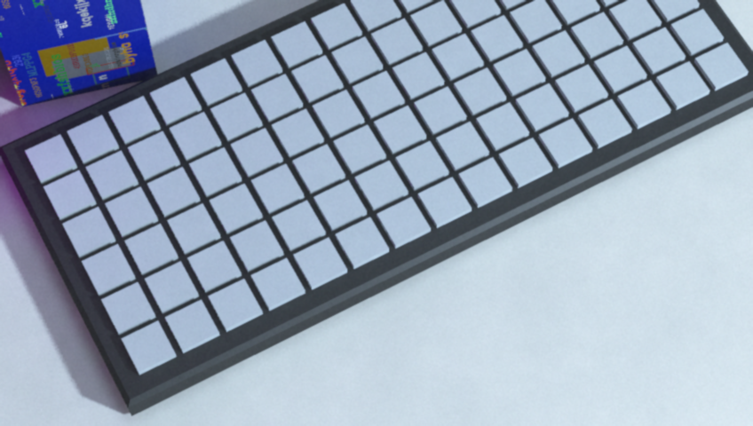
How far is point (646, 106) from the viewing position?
0.78 metres

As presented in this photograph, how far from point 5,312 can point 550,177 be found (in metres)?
0.23

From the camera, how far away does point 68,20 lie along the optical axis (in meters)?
0.75

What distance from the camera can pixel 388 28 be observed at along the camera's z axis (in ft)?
2.61

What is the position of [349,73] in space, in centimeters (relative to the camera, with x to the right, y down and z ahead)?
(-1.1, -5.9, 78.8)

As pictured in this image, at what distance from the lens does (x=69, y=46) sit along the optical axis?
0.77 m

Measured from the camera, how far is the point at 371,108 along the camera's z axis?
780mm

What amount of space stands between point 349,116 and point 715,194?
0.16 metres

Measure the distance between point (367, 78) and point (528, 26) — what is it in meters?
0.07

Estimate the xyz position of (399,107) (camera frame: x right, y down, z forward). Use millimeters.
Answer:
(9, -44, 784)

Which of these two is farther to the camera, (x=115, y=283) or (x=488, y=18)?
(x=488, y=18)

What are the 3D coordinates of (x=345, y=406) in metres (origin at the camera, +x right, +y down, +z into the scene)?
(-0.012, 0.077, 0.741)

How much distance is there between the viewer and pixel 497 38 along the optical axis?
79.4cm

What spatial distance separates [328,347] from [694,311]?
0.487 feet

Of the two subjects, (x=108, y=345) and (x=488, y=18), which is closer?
(x=108, y=345)

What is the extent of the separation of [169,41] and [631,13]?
200 mm

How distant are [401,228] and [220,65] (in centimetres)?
10.8

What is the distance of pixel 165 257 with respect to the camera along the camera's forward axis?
2.467ft

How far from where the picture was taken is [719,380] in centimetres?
74.4

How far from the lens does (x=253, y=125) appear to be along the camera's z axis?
0.78 m
